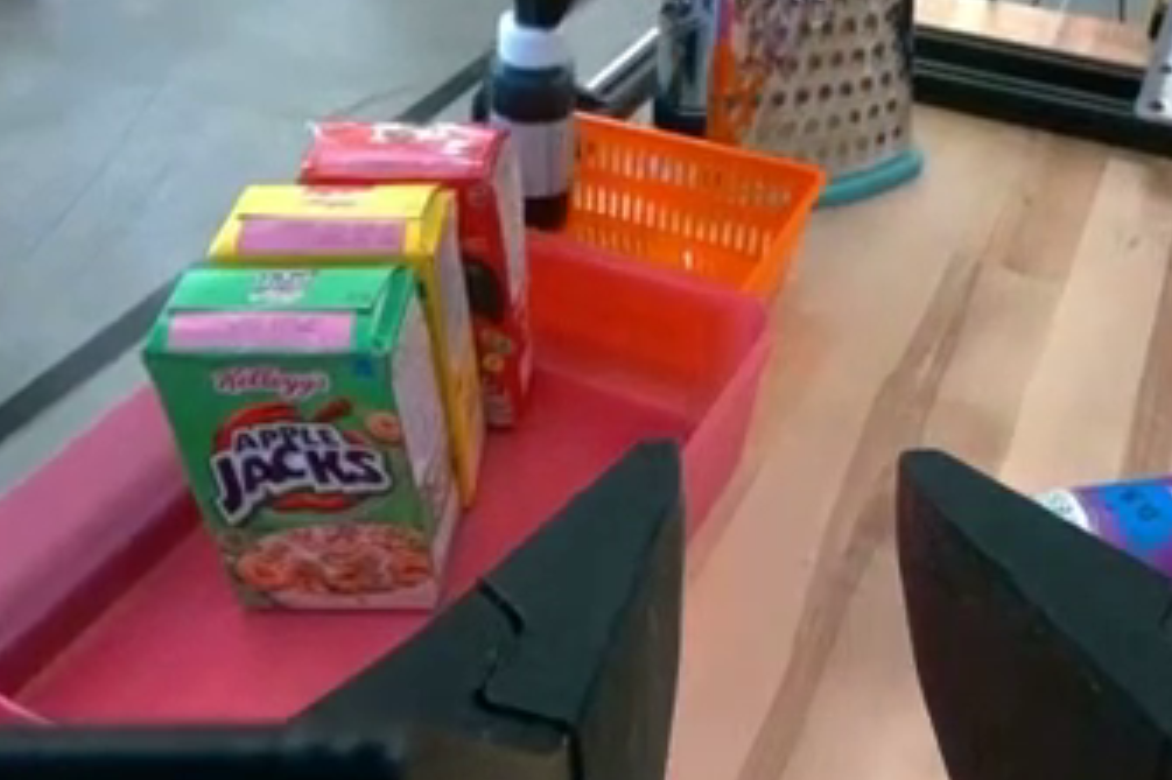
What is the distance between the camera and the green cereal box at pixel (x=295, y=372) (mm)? Approximately 330 mm.
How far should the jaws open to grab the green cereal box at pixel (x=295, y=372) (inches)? Approximately 3 in.
